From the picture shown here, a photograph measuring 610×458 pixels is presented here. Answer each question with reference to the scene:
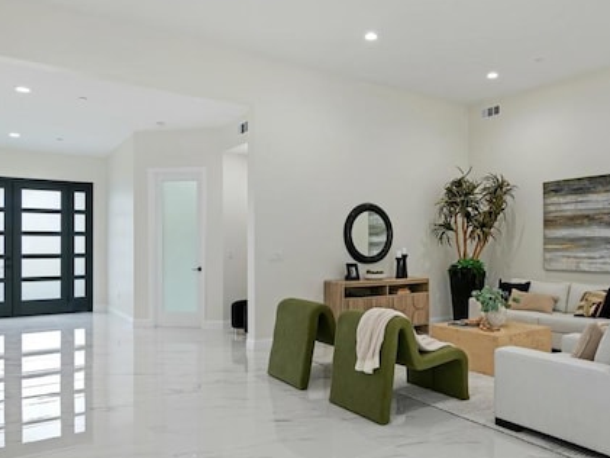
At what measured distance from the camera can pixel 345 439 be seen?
328 centimetres

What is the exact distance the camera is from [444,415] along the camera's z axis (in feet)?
12.1

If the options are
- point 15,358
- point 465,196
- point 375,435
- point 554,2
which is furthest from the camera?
point 465,196

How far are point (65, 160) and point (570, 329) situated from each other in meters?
8.99

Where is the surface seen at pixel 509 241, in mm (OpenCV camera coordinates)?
(2905, 174, 7182)

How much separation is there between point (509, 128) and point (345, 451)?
5.66 m

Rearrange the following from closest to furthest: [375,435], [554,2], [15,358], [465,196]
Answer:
1. [375,435]
2. [554,2]
3. [15,358]
4. [465,196]

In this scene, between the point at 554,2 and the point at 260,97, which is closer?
the point at 554,2

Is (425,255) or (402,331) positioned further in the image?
(425,255)

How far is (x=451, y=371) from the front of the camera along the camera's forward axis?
4.09 meters

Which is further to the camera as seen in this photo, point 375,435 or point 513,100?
point 513,100

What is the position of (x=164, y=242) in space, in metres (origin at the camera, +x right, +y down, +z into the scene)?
(-2.16, 0.22, 8.36)

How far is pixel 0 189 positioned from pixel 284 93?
20.1ft

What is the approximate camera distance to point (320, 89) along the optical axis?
21.6 ft

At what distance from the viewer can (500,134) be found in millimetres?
7371

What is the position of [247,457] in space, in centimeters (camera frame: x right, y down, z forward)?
(-33, 133, 306)

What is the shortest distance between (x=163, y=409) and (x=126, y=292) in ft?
16.9

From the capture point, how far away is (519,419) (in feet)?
10.6

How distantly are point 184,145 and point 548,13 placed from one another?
17.9ft

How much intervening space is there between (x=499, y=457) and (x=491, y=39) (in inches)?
167

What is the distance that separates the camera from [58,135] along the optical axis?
340 inches

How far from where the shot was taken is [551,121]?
6677 mm

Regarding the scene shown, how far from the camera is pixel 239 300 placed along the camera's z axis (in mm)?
7764
